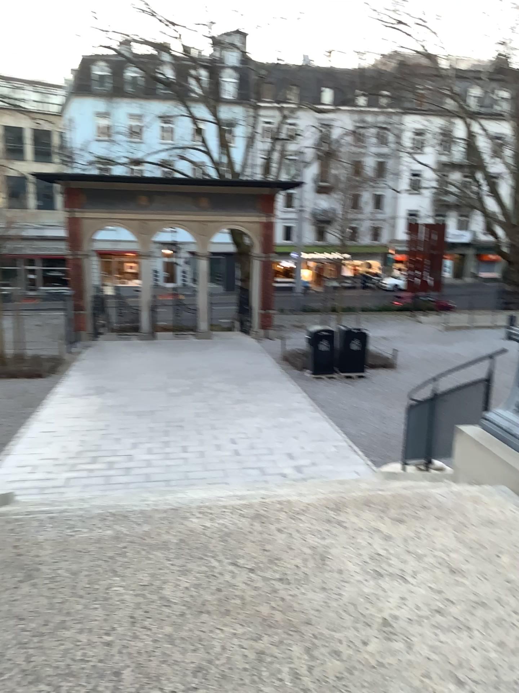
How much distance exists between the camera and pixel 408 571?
2.72 metres

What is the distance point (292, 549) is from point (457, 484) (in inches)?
55.0

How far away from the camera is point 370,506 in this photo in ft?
11.0

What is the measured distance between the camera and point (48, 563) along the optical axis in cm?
273

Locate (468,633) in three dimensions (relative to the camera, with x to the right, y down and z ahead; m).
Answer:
(0.84, 1.18, 2.30)

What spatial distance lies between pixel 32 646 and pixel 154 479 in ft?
5.17

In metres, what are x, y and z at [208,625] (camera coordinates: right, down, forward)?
(-0.20, 1.15, 2.32)

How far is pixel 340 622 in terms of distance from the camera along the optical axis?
235cm

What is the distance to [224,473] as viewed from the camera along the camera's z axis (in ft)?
12.8

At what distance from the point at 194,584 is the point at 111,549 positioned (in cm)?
52

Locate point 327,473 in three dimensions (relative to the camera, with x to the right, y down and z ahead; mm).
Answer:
(488, 957, 4082)

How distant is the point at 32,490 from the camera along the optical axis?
3.55 meters

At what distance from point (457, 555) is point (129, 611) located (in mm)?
1603

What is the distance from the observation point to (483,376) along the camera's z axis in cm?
468

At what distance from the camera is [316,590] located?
2.56 m

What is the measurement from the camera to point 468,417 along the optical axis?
4535 mm
